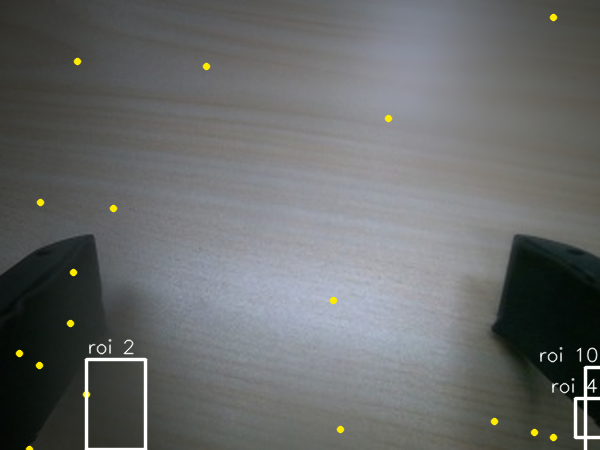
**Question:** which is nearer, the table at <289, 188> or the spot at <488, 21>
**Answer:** the table at <289, 188>

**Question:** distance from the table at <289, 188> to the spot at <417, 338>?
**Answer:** 0.053 m

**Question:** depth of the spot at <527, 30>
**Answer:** 0.157 m

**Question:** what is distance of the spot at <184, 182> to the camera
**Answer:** 0.117 m

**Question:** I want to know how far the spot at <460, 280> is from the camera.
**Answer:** 0.113 m

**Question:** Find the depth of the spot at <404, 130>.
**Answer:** 0.132 m

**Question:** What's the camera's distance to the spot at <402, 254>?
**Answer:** 0.115 m

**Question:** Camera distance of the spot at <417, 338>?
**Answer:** 0.105 m

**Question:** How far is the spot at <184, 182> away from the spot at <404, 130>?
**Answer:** 0.070 m

